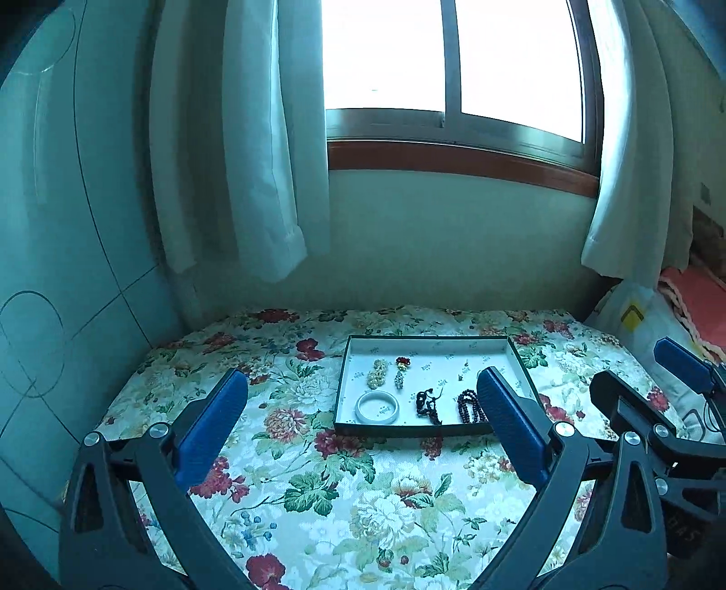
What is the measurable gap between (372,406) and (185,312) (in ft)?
2.260

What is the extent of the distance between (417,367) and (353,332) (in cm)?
18.7

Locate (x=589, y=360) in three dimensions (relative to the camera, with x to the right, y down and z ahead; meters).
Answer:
(0.514, 0.151, 0.464)

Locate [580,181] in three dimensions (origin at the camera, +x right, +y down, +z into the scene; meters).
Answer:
(0.630, -0.324, 0.578)

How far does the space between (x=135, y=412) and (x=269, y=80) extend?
650 mm

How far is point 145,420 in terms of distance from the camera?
0.349m

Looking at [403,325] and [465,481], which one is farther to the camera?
[403,325]

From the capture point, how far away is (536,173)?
0.587 m

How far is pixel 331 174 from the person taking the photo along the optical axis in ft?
2.033

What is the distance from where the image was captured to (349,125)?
0.684m

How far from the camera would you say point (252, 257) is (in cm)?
49.5

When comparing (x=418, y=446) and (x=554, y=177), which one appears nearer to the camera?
(x=418, y=446)

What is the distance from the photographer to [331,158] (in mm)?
596

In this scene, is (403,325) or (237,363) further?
(403,325)

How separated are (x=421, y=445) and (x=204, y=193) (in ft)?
2.222

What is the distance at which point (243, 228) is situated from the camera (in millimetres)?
468

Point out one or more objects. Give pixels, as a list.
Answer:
- dark red bead string [468,405]
- black cord pendant [427,404]
- white bangle [378,407]

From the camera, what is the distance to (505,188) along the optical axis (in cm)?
61.8
